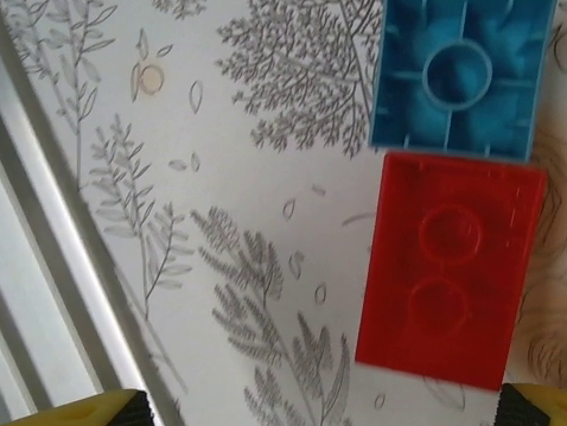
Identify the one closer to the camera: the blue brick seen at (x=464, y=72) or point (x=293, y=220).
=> The blue brick seen at (x=464, y=72) is the nearer one.
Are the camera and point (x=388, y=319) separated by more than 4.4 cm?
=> yes
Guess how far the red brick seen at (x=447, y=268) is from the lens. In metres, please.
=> Looks like 0.097 m.
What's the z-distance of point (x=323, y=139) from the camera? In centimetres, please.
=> About 12.2 cm from the camera.
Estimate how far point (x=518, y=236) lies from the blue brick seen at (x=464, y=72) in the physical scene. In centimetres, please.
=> I get 3.6 cm.
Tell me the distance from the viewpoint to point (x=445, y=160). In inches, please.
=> That's 3.6 in.
